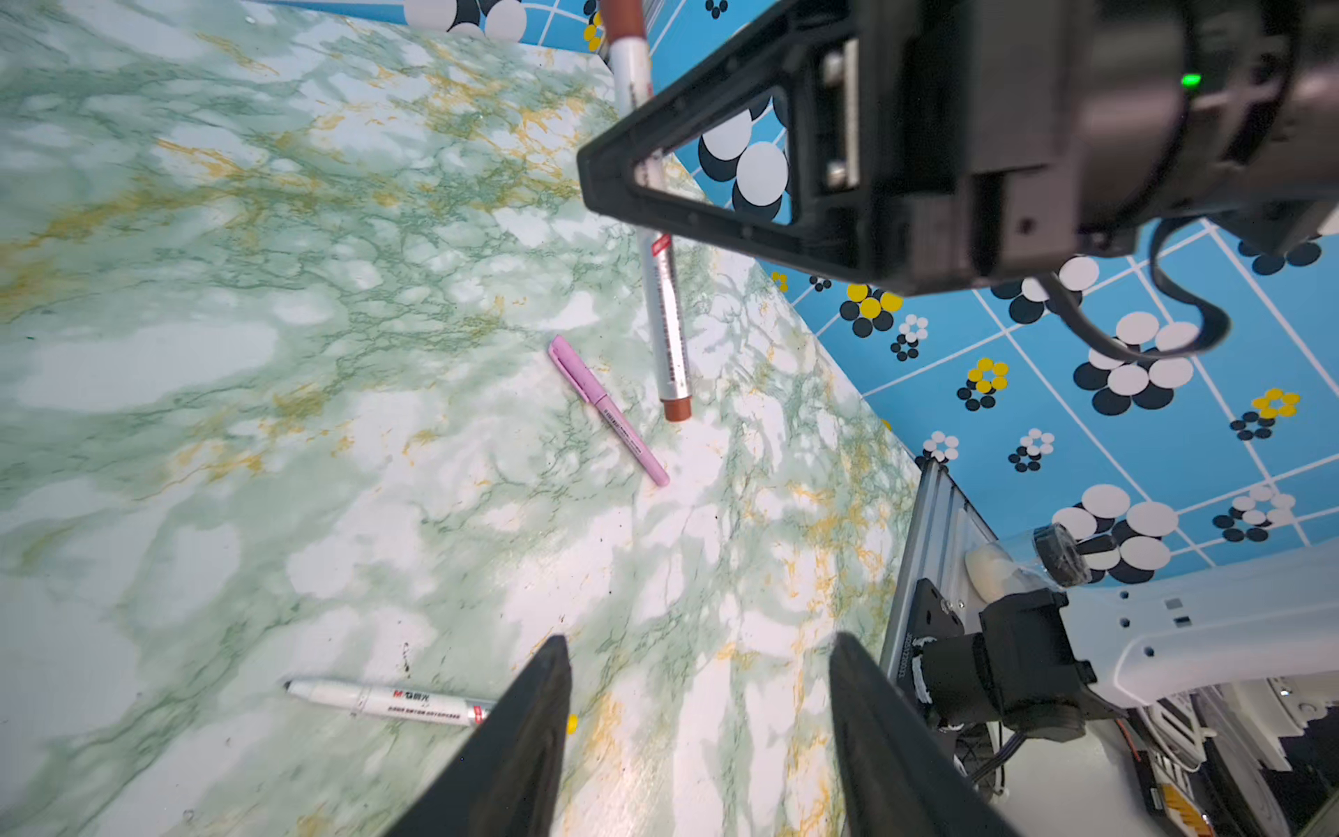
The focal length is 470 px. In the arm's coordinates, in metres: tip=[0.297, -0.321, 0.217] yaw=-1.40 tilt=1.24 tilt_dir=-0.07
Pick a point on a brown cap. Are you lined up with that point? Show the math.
Brown cap: at (676, 408)
Where the gripper would land, going straight down: (445, 745)
Error right in the image ≈ 0.002 m
Error up in the image ≈ 0.068 m
Image right, in the arm's axes = (cos(yaw), sin(yaw)) = (cos(-1.40), sin(-1.40)) = (0.170, -0.985)
Image up, in the arm's axes = (-sin(yaw), cos(yaw)) = (0.985, 0.170)
Move = error right × image right + error up × image up = 0.002 × (0.170, -0.985) + 0.068 × (0.985, 0.170) = (0.067, 0.010) m
Target = tip + move = (0.297, -0.321) + (0.067, 0.010) = (0.364, -0.311) m
Distance to move = √(0.067² + 0.010²) = 0.068 m
Lined up (within 0.02 m)? 0.068 ≥ 0.02, so no
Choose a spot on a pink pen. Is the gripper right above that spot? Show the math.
Pink pen: at (574, 370)
Where the gripper would land, going straight down: (445, 745)
Error right in the image ≈ 0.018 m
Error up in the image ≈ 0.216 m
Image right, in the arm's axes = (cos(yaw), sin(yaw)) = (cos(-1.40), sin(-1.40)) = (0.170, -0.985)
Image up, in the arm's axes = (-sin(yaw), cos(yaw)) = (0.985, 0.170)
Move = error right × image right + error up × image up = 0.018 × (0.170, -0.985) + 0.216 × (0.985, 0.170) = (0.216, 0.019) m
Target = tip + move = (0.297, -0.321) + (0.216, 0.019) = (0.513, -0.302) m
Distance to move = √(0.216² + 0.019²) = 0.217 m
Lined up (within 0.02 m)? 0.217 ≥ 0.02, so no
